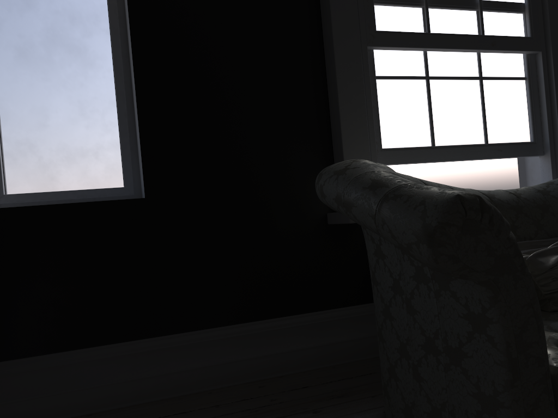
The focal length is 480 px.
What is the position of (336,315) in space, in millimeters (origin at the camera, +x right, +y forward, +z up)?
(348, 2923, -589)

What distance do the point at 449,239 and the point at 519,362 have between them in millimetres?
398

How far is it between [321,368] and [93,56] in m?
2.29

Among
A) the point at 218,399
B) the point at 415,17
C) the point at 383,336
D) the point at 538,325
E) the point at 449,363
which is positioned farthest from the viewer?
the point at 415,17

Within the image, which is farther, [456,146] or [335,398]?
[456,146]

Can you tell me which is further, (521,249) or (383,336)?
(521,249)

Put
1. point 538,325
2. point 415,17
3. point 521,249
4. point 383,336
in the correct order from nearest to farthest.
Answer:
point 538,325 → point 383,336 → point 521,249 → point 415,17

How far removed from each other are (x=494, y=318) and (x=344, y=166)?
30.9 inches

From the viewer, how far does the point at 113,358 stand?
2520 mm

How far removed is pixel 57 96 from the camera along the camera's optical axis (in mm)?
2798

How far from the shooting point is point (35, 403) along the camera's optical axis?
93.9 inches

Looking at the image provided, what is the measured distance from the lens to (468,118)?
3248 mm

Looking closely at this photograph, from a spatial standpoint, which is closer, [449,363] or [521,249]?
[449,363]

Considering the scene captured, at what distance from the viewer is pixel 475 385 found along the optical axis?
1.43 m

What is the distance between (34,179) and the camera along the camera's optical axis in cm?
275

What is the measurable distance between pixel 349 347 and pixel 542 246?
1.21 m

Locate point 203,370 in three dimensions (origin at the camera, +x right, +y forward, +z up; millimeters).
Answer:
(-414, 2650, -836)

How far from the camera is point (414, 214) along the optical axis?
131cm

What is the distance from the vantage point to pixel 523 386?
130 cm

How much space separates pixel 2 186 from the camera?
266 cm

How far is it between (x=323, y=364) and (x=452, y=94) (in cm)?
194

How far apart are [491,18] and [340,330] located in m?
2.32

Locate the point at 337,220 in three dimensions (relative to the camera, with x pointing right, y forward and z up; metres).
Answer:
(0.34, 2.82, -0.01)
